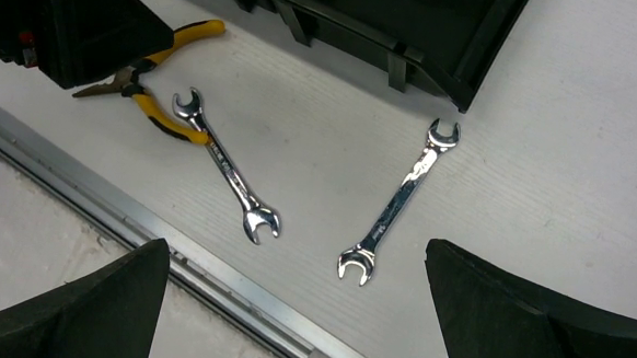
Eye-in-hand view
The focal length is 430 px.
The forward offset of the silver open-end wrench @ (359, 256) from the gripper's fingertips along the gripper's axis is 0.100 m.
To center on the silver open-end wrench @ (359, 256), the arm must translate right.
